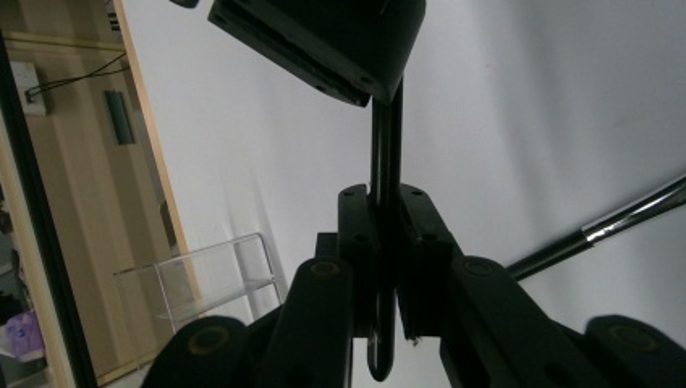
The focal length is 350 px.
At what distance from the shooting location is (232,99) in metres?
0.29

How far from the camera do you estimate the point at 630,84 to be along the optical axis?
11.5cm

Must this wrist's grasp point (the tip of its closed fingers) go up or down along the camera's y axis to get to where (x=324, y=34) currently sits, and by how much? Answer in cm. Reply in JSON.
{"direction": "up", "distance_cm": 3.8}

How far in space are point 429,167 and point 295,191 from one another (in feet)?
0.37

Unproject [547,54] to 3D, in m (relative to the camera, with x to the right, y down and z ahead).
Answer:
(0.076, -0.052, 0.129)

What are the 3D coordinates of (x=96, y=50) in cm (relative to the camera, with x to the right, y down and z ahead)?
(-97.2, -56.1, 136.9)

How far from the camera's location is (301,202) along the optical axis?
0.25m

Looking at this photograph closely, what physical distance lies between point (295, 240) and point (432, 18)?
0.578 feet

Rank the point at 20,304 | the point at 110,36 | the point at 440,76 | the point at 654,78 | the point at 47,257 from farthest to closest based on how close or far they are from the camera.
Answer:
the point at 110,36 → the point at 20,304 → the point at 47,257 → the point at 440,76 → the point at 654,78

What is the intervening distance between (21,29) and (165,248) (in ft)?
2.98

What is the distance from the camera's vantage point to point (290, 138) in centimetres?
24.8

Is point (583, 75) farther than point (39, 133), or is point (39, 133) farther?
point (39, 133)

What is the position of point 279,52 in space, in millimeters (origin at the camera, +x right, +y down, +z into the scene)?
(-14, -31, 78)

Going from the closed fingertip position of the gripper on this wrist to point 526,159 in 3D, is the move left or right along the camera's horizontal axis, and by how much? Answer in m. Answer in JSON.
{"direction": "right", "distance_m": 0.064}

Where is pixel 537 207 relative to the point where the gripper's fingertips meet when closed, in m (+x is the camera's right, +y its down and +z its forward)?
(0.069, -0.002, 0.029)

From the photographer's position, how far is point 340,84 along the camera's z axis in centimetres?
8.6

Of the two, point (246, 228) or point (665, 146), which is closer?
point (665, 146)

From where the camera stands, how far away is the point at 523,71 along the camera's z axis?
0.14 metres

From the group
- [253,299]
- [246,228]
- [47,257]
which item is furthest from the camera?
[47,257]

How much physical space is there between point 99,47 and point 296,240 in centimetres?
157.2

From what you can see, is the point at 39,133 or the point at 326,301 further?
the point at 39,133

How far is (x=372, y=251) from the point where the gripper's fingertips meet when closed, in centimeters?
3.8

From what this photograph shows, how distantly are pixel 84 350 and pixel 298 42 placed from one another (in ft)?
3.63

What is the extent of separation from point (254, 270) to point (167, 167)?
220mm

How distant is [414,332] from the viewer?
82 mm

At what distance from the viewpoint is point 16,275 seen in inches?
49.46

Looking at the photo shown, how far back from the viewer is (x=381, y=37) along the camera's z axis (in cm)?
7.1
